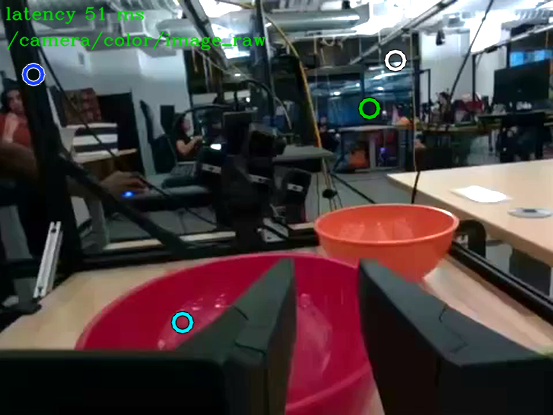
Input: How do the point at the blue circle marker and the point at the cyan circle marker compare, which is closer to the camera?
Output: point at the cyan circle marker
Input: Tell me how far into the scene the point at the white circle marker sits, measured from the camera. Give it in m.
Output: 4.30
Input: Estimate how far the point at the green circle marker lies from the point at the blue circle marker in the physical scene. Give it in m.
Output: 4.03
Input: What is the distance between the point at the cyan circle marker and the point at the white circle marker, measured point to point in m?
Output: 4.57
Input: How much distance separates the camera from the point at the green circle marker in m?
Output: 4.29
